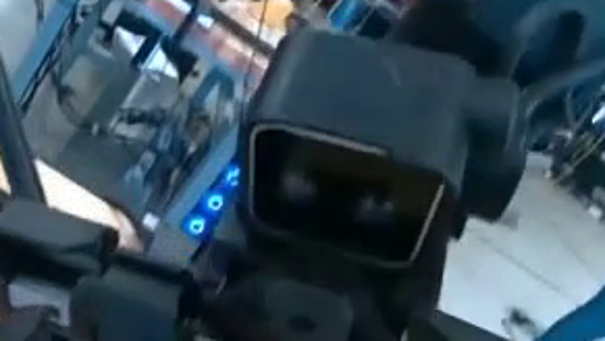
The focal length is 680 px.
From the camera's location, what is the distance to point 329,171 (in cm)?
15.5

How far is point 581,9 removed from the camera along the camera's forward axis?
0.194 m

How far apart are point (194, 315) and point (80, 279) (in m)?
0.030

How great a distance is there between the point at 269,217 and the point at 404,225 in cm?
3.1

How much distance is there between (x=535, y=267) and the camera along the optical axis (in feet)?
13.720

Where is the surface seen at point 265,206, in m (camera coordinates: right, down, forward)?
(-0.010, 0.009, 0.164)

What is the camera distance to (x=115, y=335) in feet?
0.503

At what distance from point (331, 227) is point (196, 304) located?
1.52 inches

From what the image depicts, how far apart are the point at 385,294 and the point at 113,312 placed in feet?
0.216

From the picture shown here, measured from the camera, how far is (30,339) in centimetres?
8.6

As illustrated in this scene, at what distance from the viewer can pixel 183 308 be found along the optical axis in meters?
0.162

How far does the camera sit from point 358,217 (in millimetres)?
163

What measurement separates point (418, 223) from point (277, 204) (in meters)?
0.032

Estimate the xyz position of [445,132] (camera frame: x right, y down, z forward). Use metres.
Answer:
(0.029, -0.008, 0.154)

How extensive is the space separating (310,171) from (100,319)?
0.196 ft

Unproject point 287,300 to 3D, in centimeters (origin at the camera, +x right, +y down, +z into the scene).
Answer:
(-0.4, 3.2, 16.7)

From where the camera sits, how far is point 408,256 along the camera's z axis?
16.6 cm

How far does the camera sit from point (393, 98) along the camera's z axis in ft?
0.504
